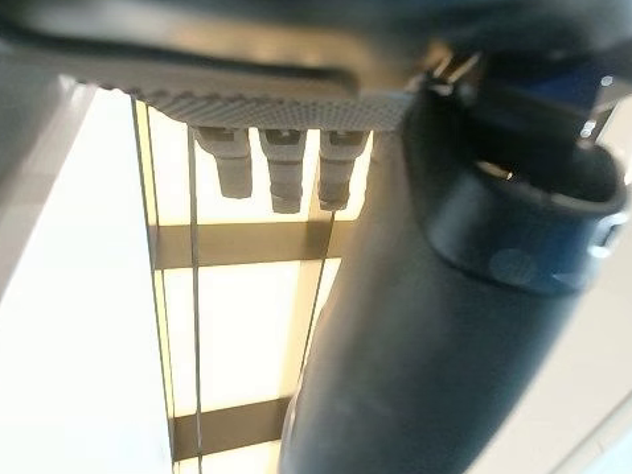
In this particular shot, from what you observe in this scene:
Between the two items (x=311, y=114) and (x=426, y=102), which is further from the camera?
(x=311, y=114)

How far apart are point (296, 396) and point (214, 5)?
79 mm

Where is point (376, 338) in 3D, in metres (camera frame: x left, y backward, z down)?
(-0.009, -0.062, 0.016)

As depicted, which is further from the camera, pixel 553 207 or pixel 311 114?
pixel 311 114

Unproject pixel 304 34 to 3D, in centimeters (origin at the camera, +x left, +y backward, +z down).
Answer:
(0.1, -5.1, -2.5)

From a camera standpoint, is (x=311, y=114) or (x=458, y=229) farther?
(x=311, y=114)

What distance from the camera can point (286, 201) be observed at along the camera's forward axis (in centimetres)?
17.4

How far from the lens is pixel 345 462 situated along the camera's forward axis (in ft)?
0.24

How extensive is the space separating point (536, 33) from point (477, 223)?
24mm

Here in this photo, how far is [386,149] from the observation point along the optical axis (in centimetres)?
6.0

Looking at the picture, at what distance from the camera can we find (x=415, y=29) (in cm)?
4.9

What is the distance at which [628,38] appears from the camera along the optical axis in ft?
0.17

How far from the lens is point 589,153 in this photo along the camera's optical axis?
2.14 inches

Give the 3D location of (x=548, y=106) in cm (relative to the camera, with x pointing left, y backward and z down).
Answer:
(-3.0, -5.1, -1.7)

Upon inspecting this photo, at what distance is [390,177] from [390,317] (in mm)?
21

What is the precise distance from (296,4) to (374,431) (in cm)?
6.5

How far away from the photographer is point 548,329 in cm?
5.5

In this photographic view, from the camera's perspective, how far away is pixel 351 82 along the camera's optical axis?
0.185 feet

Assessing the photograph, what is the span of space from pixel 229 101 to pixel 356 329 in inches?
1.80

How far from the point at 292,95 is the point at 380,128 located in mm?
28

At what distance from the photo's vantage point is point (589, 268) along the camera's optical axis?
0.05 meters
